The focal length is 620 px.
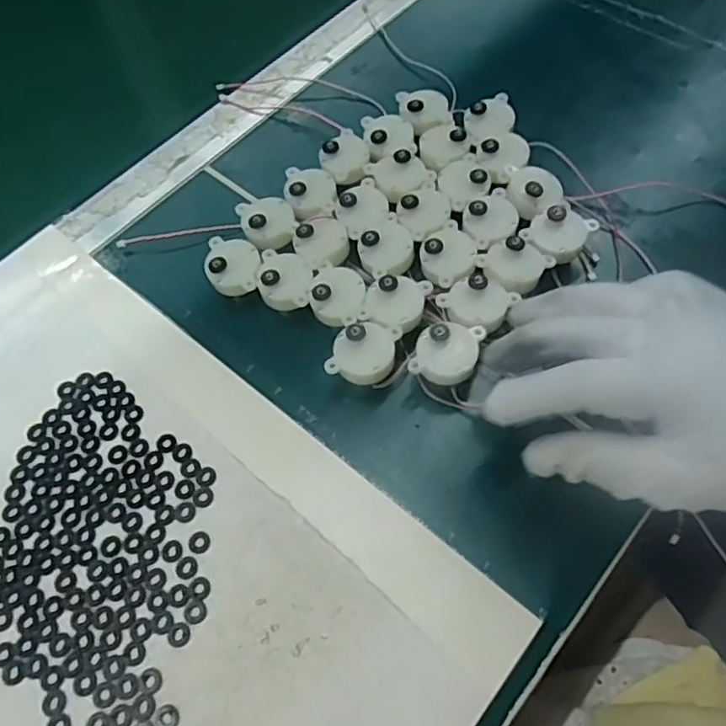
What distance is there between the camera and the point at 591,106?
43.4cm

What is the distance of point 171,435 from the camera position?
0.337 meters

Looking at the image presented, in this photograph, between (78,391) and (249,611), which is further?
(78,391)

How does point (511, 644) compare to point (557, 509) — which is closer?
point (511, 644)

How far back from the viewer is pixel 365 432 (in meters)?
0.335

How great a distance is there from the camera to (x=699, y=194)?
1.276ft

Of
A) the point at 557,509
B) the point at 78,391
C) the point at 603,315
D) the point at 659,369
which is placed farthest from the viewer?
the point at 78,391

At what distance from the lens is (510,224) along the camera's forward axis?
0.359 metres

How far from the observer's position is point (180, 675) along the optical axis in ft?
0.931

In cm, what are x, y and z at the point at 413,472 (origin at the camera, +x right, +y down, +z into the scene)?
(2.7, 5.7, 32.5)

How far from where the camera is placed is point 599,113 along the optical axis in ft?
1.408

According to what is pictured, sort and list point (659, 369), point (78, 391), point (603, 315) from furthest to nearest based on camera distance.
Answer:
1. point (78, 391)
2. point (603, 315)
3. point (659, 369)

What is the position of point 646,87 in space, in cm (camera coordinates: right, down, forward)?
(20.2, -19.7, 44.1)

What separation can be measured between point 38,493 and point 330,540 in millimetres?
157

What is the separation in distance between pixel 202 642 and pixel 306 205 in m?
0.245

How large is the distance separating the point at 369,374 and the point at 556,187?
16.3cm

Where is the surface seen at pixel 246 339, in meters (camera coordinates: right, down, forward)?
(-0.068, -0.014, 0.364)

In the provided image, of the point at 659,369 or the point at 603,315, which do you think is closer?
the point at 659,369

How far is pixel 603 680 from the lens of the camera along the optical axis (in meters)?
0.409

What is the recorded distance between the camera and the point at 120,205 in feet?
1.370

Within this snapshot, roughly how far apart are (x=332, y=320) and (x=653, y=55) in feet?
1.065

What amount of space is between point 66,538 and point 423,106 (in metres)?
0.328

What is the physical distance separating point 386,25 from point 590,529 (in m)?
0.402
